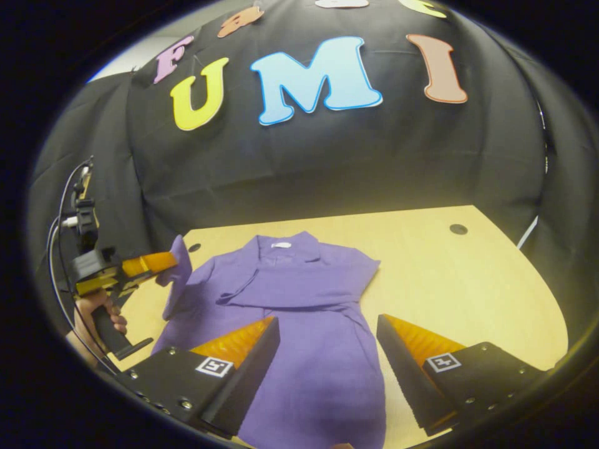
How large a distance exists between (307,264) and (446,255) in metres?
0.297

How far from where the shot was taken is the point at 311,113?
0.456 m

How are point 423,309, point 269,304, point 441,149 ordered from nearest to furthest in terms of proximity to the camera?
point 423,309 → point 269,304 → point 441,149

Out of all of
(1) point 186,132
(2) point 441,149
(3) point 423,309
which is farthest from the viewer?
(1) point 186,132

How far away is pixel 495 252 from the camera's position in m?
0.271

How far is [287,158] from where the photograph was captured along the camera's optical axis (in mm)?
545

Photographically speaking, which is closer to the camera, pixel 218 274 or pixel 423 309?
pixel 423 309

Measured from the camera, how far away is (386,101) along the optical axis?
1.250 feet

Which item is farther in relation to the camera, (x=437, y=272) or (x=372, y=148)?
(x=372, y=148)

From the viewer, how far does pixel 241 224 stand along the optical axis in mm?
727

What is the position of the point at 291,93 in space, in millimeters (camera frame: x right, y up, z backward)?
(-38, 406, -439)

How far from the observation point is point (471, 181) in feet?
1.385

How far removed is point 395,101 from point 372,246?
42.7 cm

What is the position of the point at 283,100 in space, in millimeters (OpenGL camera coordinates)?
(-58, 392, -456)

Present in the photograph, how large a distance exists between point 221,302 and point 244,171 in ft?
1.457

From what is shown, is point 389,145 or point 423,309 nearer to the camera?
point 423,309

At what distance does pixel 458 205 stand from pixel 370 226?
0.315 m

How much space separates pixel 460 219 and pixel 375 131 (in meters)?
0.355

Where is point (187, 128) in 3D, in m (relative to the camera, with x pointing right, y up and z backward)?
(-0.429, 0.400, -0.573)

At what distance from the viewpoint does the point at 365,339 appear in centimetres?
22.6

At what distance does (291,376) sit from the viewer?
20.2 centimetres

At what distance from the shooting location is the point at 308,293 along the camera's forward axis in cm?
32.6

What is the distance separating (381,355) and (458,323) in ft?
0.443
